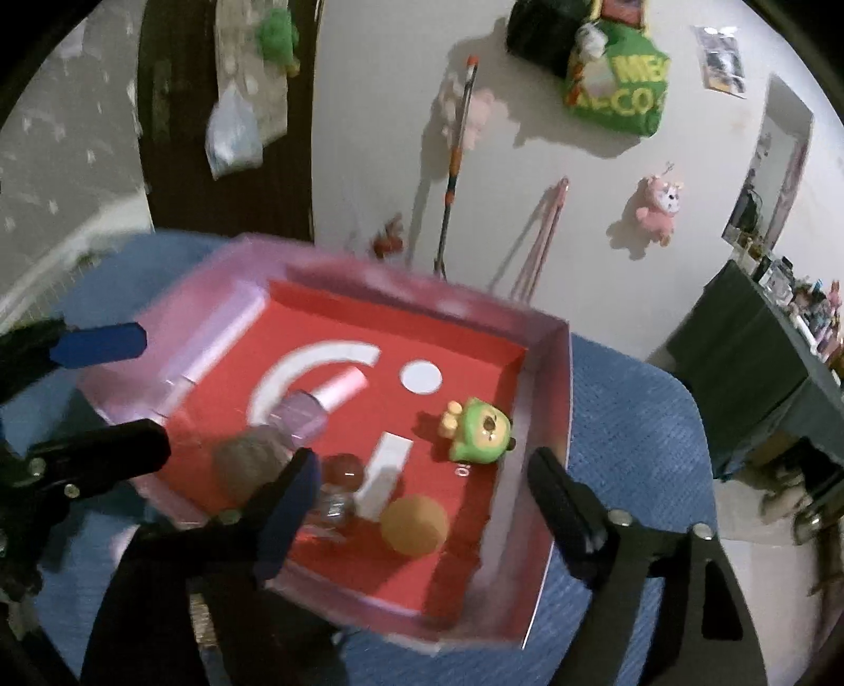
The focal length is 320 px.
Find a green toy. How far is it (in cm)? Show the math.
Pixel: (478, 428)
Endpoints: (439, 430), (511, 430)
Span in pixels = 511 - 439 = 72 px
Physical span: about 4.7 cm
Distance = focal length * physical span / span in pixels = 320 * 4.7 / 72 = 20.9 cm
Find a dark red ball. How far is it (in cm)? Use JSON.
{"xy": [343, 470], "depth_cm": 18.2}
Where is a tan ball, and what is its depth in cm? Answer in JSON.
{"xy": [414, 525], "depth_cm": 16.8}
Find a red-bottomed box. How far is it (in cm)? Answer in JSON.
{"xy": [549, 380], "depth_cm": 22.4}
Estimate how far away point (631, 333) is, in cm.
124.2
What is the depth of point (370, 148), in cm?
108.9
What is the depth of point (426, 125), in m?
0.962
